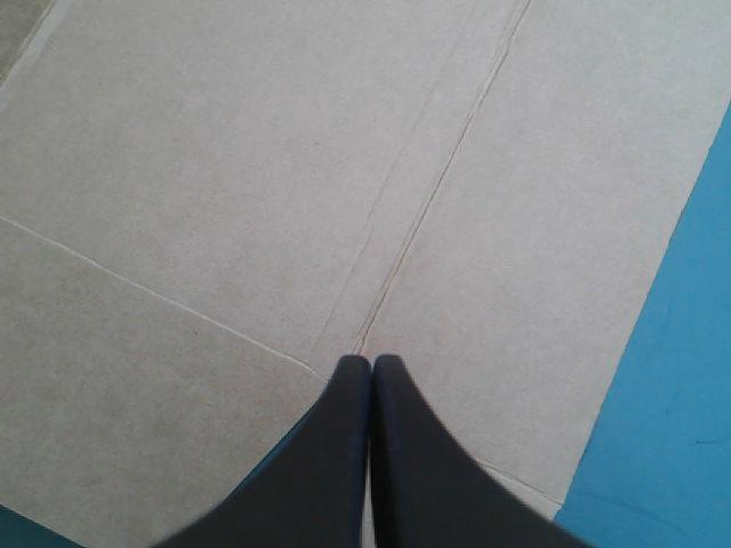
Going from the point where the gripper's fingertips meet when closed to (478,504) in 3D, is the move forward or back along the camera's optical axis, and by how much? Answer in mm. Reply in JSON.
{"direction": "back", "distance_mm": 53}

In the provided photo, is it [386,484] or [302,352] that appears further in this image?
[302,352]

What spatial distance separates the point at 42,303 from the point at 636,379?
0.245 meters

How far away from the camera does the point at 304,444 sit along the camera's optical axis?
8.3cm

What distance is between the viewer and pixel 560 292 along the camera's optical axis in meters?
0.237

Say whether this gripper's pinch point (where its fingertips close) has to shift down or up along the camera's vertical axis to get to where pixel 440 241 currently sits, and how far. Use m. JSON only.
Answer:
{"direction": "up", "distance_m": 0.035}

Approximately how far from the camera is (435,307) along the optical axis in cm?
23.6

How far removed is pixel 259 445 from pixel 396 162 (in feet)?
0.428

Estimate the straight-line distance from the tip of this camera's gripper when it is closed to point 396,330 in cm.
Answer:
11.3

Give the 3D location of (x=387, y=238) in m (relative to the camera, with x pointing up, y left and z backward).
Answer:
(0.004, -0.010, -0.241)

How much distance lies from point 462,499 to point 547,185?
19.6 cm

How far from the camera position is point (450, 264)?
0.239m

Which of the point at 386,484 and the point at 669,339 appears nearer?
the point at 386,484

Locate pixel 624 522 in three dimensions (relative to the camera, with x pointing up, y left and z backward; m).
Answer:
(-0.108, -0.102, -0.223)

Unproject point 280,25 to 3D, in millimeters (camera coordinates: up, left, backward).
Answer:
(100, 38, -256)

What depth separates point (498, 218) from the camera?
0.242 meters

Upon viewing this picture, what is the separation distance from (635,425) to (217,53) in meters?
0.237

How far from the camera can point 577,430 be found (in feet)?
0.749

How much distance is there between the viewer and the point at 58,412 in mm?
226

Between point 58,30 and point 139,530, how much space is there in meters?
0.215

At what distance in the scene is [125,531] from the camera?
22.0 centimetres

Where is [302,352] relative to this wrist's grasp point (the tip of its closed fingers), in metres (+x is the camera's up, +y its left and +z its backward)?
(-0.011, 0.027, -0.110)

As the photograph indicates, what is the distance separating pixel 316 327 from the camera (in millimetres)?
234

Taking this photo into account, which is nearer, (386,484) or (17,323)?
(386,484)

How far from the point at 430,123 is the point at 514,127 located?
0.122 feet
